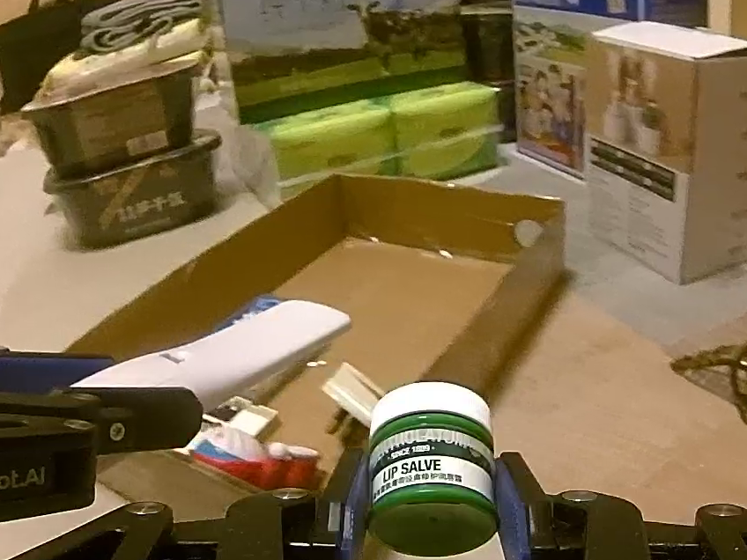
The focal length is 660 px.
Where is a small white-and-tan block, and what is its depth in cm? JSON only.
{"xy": [350, 392], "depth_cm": 33.6}
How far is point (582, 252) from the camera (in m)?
0.54
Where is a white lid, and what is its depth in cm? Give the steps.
Pixel: (432, 403)
Edge pixels: (374, 409), (487, 406)
Size in the image = sqrt((487 - 374)**2 + (409 - 406)**2) = 113 px
Physical size ~ 2.4 cm
Distance from the camera = focal length * physical size / size in the image = 660 * 2.4 / 113 = 14.0 cm
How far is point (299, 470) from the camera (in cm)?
30.3
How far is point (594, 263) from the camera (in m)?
0.53
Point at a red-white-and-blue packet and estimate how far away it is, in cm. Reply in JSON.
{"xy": [249, 454], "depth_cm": 30.1}
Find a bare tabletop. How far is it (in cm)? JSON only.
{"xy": [610, 404], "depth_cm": 37.6}
